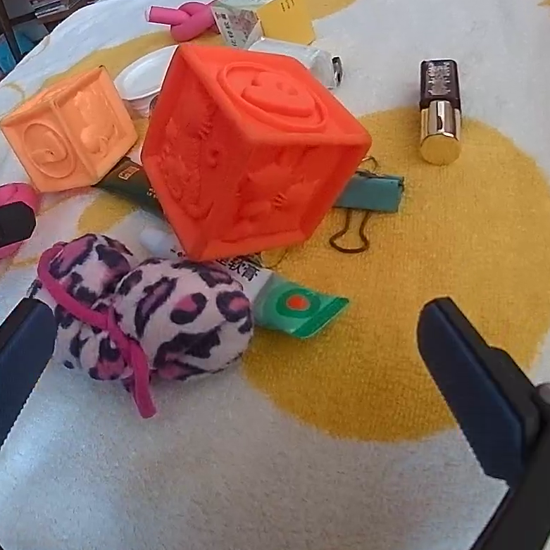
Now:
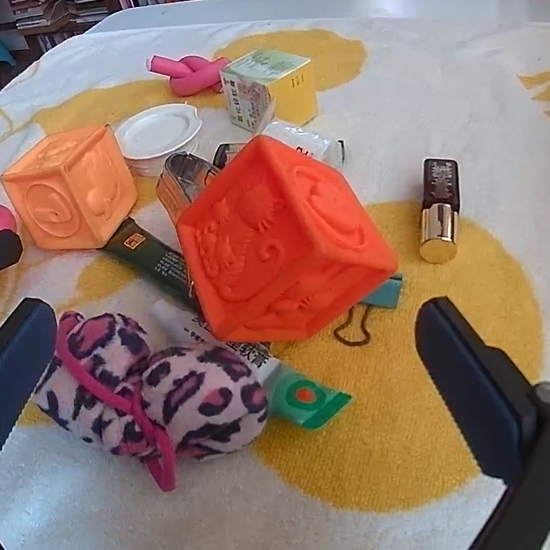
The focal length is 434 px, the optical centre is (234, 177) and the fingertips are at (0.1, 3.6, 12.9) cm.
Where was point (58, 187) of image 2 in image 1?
[51, 125]
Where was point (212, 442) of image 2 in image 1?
[191, 358]
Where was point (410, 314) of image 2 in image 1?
[414, 219]
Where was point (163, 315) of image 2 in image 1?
[151, 239]
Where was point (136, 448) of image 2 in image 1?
[114, 369]
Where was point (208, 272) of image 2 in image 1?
[173, 194]
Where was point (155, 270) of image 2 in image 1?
[147, 198]
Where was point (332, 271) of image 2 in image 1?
[289, 159]
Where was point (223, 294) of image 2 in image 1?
[190, 213]
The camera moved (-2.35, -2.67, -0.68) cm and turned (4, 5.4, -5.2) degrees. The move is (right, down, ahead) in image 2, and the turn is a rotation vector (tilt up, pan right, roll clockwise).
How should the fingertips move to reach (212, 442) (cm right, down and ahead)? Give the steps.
In image 1: (191, 358)
Lens distortion: noticeable, but triangulation still works here
Corrected for the turn = (191, 358) rotated by (-4, -5.4, 5.2) degrees = (129, 391)
Shift in x = 129 − 212 = -83 px
Pixels from centre = 129 − 234 = -105 px
Depth = (focal length × move right − pixels from centre × move ahead) ÷ shift = (434 × (-2.35) − (-105) × (-0.68)) ÷ (-83) = (-1019.9 − 71.4) ÷ (-83) = -1091.3 ÷ (-83) = 13.1 cm
Right of the camera ≈ -0.8 cm
Down from the camera ≈ 9.3 cm
From the fingertips = (right, down, depth) − fingertips = (-0.8, 9.3, 13.1) − (0.1, 3.6, 12.9) = (-0.9, 5.7, 0.2) cm
Between the fingers? no
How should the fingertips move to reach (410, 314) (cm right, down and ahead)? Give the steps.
In image 1: (414, 219)
Lens distortion: too large to triangulate
Depth ≈ 17.2 cm
Right of the camera ≈ 7.7 cm
Down from the camera ≈ 6.0 cm
From the fingertips = (right, down, depth) − fingertips = (7.7, 6.0, 17.2) − (0.1, 3.6, 12.9) = (7.6, 2.4, 4.3) cm
Between the fingers? no
